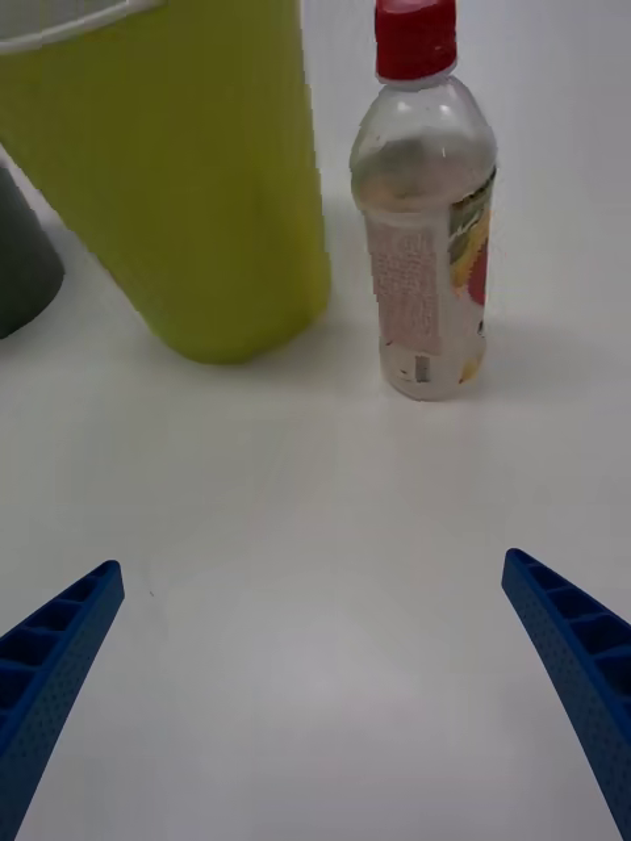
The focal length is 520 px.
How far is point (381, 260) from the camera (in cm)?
26.5
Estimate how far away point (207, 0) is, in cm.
21.4
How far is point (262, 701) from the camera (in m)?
0.249
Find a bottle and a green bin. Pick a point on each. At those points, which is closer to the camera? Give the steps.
Bottle: at (425, 237), depth ≈ 24.0 cm
Green bin: at (197, 197), depth ≈ 28.4 cm
Compare the depths: 24.0 < 28.4
Closer: bottle
